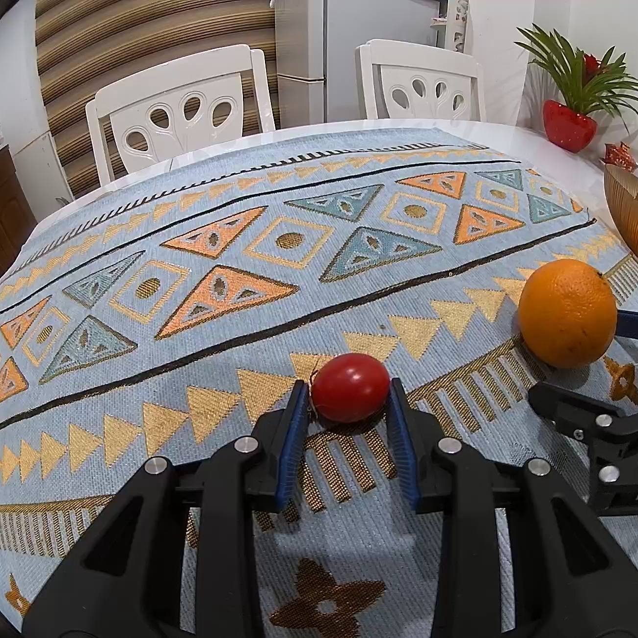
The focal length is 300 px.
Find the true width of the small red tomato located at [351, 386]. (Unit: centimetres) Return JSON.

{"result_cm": 2.9}

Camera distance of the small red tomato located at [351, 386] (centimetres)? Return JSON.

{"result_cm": 10.9}

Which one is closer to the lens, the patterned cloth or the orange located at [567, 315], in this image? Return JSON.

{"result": "orange"}

